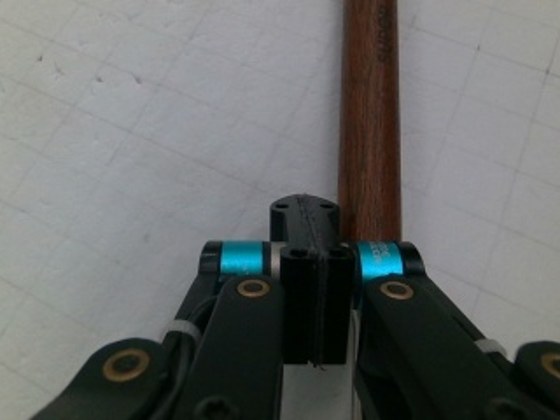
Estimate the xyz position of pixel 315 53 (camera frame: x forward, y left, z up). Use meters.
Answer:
(0.135, -0.013, 0.055)

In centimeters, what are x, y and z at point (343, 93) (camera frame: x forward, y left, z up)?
(12.2, -2.0, 3.7)

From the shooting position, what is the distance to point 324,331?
0.077 m

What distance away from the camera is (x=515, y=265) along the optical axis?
11.2 centimetres

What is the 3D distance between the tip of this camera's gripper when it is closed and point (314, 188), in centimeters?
1.6

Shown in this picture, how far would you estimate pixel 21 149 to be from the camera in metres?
0.124

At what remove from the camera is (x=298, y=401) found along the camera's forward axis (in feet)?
0.322

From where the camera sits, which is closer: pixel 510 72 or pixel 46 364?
pixel 46 364

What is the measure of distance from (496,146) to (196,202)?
9.7 centimetres

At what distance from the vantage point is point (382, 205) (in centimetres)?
9.3

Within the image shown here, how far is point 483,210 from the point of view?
0.384 feet

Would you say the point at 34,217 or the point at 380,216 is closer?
the point at 380,216

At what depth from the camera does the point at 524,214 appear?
117 millimetres

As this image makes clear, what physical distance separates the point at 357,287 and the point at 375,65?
7.5cm

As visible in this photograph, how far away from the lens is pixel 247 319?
61mm

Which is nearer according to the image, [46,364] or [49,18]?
[46,364]

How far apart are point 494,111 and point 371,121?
0.151 ft

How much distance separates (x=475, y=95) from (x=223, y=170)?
8.8 cm

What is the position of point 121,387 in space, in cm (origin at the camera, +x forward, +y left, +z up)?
(5.0, 2.1, -2.4)

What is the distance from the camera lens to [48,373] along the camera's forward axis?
10.3cm

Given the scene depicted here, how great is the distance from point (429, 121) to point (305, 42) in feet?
0.169

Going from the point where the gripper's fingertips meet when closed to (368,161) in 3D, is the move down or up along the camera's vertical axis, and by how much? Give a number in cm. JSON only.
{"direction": "up", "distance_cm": 2.0}

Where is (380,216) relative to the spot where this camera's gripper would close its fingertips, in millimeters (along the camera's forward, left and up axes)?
(-21, -19, 6)

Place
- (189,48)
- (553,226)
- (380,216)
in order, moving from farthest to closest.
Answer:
(189,48), (553,226), (380,216)

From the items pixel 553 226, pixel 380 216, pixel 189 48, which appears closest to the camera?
pixel 380 216

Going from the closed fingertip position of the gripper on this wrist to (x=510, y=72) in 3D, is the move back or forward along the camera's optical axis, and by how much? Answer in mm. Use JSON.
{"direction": "forward", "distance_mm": 18}

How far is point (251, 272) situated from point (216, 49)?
0.304ft
